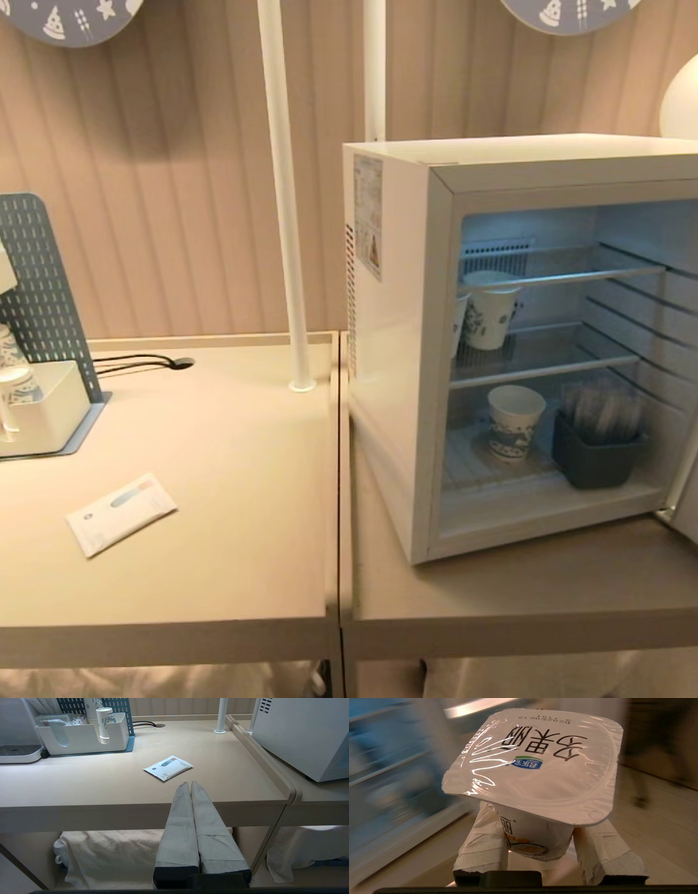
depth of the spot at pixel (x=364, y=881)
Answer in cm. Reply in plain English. In camera coordinates, the spot at pixel (x=364, y=881) has a depth of 43.2 centimeters.
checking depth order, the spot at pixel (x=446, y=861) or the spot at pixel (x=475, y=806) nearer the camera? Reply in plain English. In the depth comparison of the spot at pixel (x=446, y=861) and the spot at pixel (x=475, y=806), the closer one is the spot at pixel (x=446, y=861).
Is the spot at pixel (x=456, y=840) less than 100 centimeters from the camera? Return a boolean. True
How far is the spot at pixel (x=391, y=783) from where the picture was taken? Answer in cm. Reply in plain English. The image puts the spot at pixel (x=391, y=783) at a depth of 50.5 centimeters.
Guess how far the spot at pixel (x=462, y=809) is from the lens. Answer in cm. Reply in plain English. In camera coordinates, the spot at pixel (x=462, y=809) has a depth of 53.4 centimeters.
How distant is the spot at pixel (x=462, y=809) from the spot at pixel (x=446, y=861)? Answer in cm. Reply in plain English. Measured point to point, the spot at pixel (x=446, y=861) and the spot at pixel (x=462, y=809) are 15.3 centimeters apart.
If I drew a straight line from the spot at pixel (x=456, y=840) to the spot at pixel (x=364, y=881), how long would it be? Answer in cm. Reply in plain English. Taking depth into account, the spot at pixel (x=456, y=840) and the spot at pixel (x=364, y=881) are 22.6 centimeters apart.
